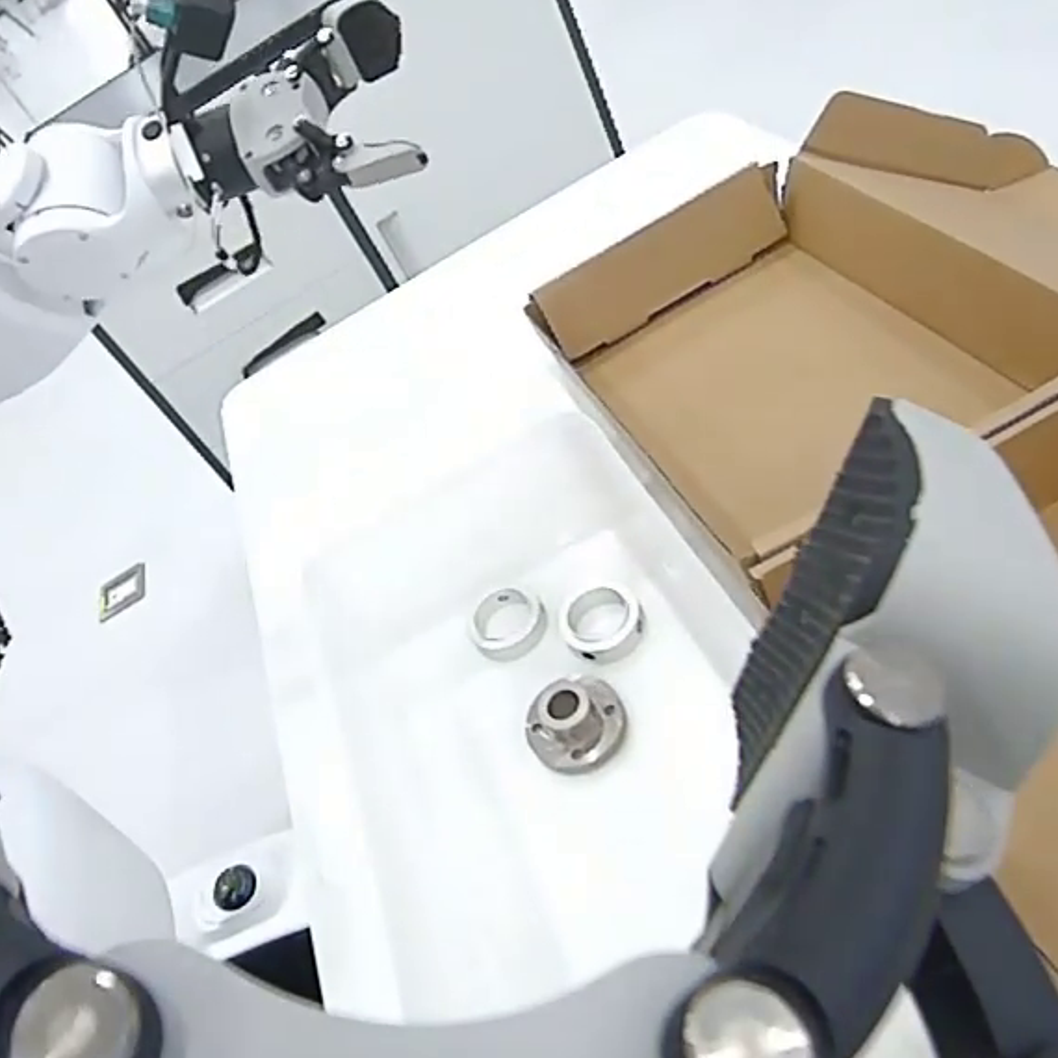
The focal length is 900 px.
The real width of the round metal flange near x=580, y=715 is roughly 5.5 cm.
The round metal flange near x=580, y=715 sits 47.3 cm from the camera.
